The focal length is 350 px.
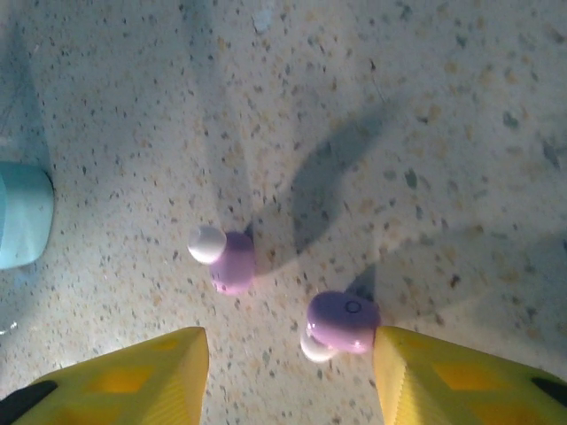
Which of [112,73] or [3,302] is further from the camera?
[3,302]

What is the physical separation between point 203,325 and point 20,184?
0.396 feet

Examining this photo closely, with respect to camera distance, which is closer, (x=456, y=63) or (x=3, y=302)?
(x=456, y=63)

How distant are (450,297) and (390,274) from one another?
0.017 m

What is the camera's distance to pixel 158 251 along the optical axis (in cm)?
14.9

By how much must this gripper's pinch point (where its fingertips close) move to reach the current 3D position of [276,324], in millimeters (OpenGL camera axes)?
(-4, -3, -28)

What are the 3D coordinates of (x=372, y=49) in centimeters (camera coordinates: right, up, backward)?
(2.5, 4.8, -9.8)

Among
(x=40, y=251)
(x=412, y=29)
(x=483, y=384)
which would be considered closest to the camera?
(x=483, y=384)

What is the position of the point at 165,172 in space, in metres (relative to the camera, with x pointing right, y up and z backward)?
(-0.049, 0.018, -0.143)

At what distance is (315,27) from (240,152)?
0.047 metres

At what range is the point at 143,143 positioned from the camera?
0.149 m

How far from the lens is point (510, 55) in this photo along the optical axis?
0.269 feet

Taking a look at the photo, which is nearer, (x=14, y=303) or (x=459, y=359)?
(x=459, y=359)

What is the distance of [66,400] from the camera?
0.191ft

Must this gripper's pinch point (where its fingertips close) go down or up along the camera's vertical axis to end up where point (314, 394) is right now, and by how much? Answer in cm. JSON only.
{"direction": "down", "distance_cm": 2.5}

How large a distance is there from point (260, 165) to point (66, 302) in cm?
14.7

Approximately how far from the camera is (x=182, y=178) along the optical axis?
0.139 metres

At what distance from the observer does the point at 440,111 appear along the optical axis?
3.56 inches

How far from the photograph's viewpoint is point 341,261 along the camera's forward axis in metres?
0.107

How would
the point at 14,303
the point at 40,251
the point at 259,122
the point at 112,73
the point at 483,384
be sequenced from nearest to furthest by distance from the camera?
the point at 483,384 → the point at 259,122 → the point at 112,73 → the point at 40,251 → the point at 14,303

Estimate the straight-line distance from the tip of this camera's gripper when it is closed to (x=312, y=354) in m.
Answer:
0.019

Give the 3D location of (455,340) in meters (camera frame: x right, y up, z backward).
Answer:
(0.046, -0.033, -0.092)

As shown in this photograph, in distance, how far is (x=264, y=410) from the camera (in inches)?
4.95

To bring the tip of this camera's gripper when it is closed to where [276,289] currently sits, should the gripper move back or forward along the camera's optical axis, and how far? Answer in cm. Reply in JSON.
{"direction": "forward", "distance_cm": 2.7}

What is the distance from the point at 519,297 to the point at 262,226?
0.077m

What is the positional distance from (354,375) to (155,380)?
0.217 ft

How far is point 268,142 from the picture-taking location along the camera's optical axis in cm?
11.7
